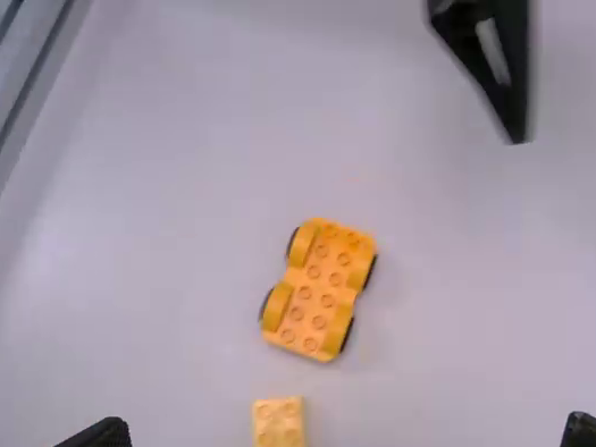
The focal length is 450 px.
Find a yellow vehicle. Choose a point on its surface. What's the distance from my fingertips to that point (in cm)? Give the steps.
Where the fingertips would meet: at (345, 440), depth ~ 9.5 cm
Yellow vehicle: at (307, 318), depth ~ 29.5 cm
Ahead = object depth - fingertip depth = 29.5 - 9.5 = 20.0 cm
Right of the fingertips ~ -2.4 cm
Down from the fingertips ~ -0.8 cm
Distance = sqrt(ahead**2 + right**2 + down**2) = sqrt(20.0**2 + (-2.4)**2 + (-0.8)**2) = 20.2 cm
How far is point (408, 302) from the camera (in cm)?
32.5
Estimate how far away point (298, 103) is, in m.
0.368
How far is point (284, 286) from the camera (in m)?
0.296
